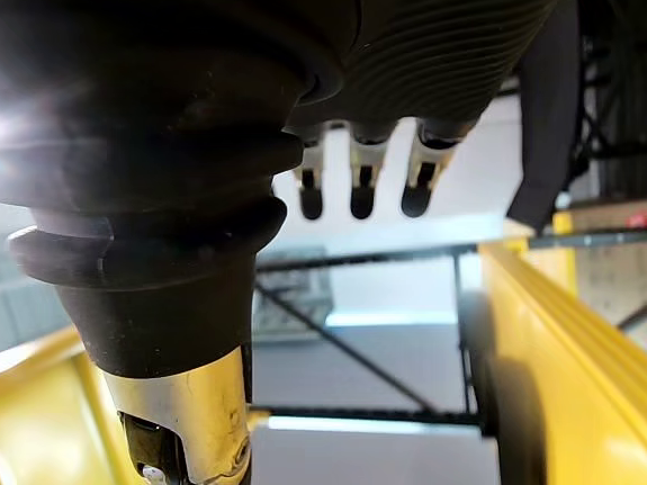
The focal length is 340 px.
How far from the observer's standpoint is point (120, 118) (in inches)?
1.78

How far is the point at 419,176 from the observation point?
0.572 ft

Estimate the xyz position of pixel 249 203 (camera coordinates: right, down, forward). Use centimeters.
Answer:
(-1.4, -0.7, 6.4)

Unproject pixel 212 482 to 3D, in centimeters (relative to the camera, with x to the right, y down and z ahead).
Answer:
(-2.8, 6.0, 8.1)

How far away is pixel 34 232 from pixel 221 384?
0.147 feet

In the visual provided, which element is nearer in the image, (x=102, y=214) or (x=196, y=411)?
(x=102, y=214)

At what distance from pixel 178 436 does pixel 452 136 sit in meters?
0.12

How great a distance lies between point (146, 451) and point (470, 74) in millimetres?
117

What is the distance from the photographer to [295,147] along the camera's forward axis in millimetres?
67

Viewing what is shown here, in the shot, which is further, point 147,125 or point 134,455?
point 134,455

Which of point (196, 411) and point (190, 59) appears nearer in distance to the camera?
point (190, 59)

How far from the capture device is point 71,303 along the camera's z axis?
0.06 metres

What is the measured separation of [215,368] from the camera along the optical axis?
7.0 centimetres

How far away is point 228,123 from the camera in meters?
0.05

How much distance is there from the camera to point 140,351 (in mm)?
63

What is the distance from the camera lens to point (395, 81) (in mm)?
88

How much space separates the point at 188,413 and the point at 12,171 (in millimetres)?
54

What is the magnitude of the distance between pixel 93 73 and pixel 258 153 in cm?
2.4

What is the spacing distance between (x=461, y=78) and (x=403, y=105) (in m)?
0.01

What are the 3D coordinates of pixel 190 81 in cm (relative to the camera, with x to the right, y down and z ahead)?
(-1.7, -2.1, 4.6)

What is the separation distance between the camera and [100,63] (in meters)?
0.04
